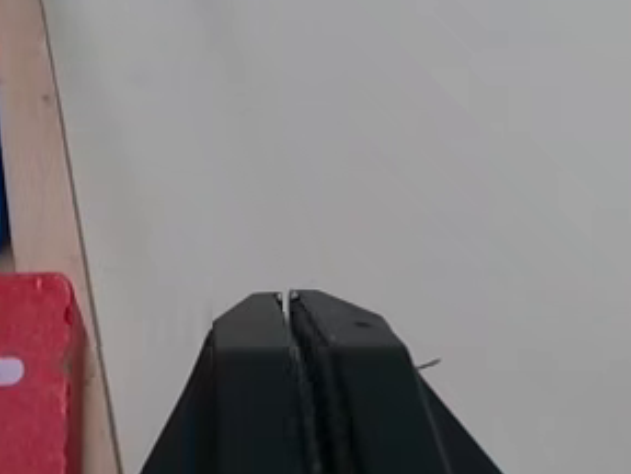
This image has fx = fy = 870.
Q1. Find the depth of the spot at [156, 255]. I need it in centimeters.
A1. 13.0 centimeters

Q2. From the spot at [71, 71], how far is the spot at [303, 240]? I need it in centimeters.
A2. 4.8 centimeters

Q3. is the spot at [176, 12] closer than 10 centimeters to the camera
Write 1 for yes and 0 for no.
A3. 0

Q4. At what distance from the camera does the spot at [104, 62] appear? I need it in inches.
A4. 5.5 inches

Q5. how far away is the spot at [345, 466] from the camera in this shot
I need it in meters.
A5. 0.066 meters

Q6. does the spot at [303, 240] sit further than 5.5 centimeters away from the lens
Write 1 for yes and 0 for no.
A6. 1

